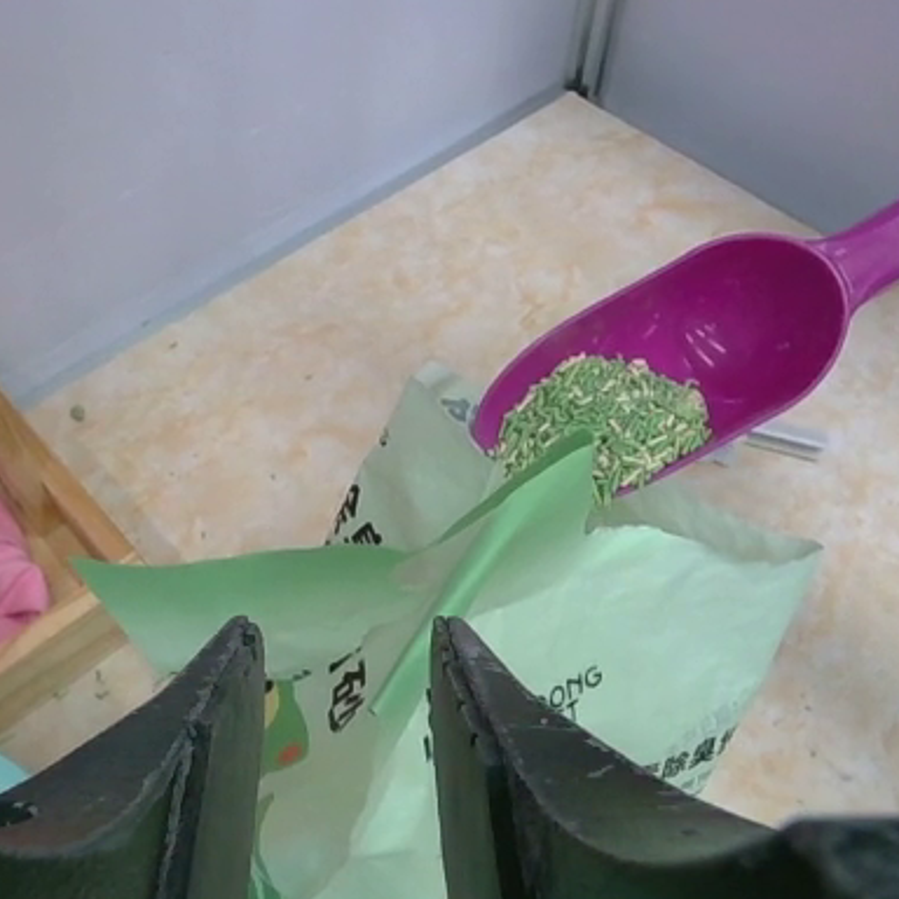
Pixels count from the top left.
Input: If this picture were projected onto a translucent screen, which side would the pale green bag at (x=644, y=609) be on for someone watching from behind it: left or right?
Output: left
Input: Does dragging the pale green bag at (x=644, y=609) rightward take it away from the middle of the image?
Output: yes
